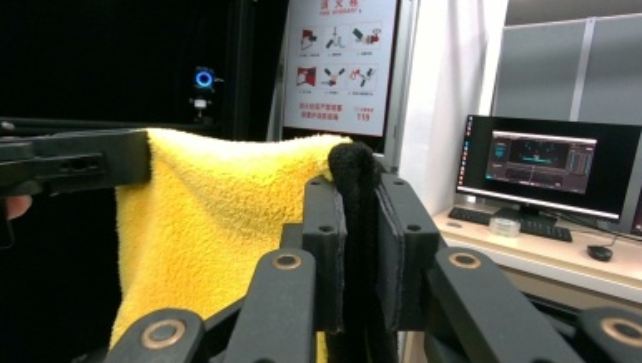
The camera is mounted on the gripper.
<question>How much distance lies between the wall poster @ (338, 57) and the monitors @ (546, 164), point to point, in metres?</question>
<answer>0.944 m</answer>
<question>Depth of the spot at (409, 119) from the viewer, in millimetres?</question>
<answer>1330 mm</answer>
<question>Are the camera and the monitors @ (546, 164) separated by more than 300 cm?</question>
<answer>nope</answer>
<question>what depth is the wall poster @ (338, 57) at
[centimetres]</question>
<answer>147.4 cm</answer>
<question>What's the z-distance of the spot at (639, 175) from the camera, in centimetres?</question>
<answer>129.1 cm</answer>
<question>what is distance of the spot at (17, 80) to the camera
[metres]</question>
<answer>1.000 m</answer>
